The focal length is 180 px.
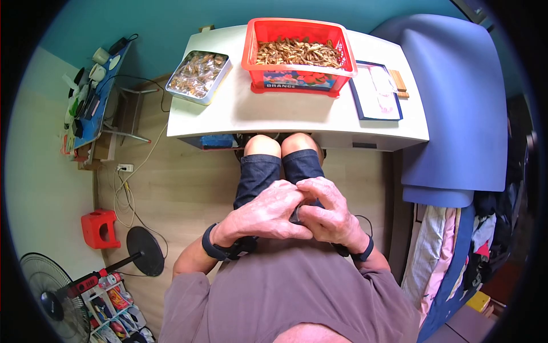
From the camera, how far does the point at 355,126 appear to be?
1.613 feet

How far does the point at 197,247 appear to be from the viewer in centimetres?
27.4

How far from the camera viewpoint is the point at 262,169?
1.539 feet

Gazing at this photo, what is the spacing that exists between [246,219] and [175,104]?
507 mm

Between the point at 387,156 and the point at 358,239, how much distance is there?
775mm

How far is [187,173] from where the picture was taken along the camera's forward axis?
0.935 metres

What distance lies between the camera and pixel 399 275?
0.592 m

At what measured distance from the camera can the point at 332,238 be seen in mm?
281

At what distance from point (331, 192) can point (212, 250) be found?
0.219 meters

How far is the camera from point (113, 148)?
960 millimetres

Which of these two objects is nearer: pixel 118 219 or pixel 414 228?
pixel 414 228

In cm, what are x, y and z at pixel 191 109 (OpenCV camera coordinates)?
(-26.4, -21.7, 50.9)

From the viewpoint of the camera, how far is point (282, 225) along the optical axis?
259 millimetres

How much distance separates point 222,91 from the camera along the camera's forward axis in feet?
1.660

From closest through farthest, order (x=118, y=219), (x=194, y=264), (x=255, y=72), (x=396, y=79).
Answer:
(x=194, y=264) → (x=255, y=72) → (x=396, y=79) → (x=118, y=219)

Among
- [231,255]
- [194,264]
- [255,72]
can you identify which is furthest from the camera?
[255,72]

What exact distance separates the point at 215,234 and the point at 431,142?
0.779m

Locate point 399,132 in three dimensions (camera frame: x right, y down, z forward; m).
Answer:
(0.450, -0.147, 0.482)

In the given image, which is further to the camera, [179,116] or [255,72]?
[179,116]

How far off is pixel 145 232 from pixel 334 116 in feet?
4.156

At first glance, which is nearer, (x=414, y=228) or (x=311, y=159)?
(x=311, y=159)

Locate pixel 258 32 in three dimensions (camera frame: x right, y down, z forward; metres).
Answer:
(-0.040, -0.471, 0.439)

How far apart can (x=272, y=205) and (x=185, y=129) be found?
414mm
